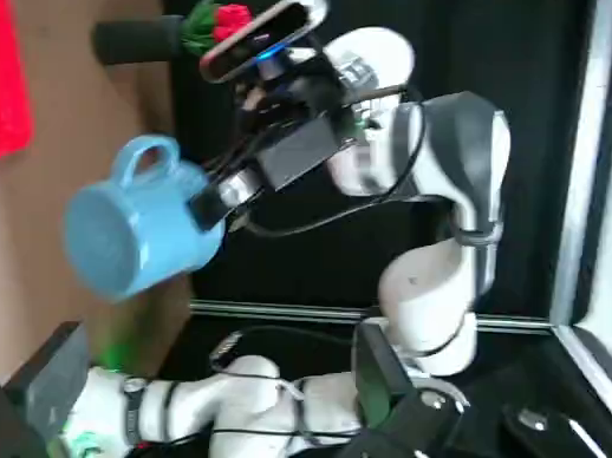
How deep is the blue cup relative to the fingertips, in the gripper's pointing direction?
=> About 0.154m.
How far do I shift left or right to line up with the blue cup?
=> 0.073m to the left.
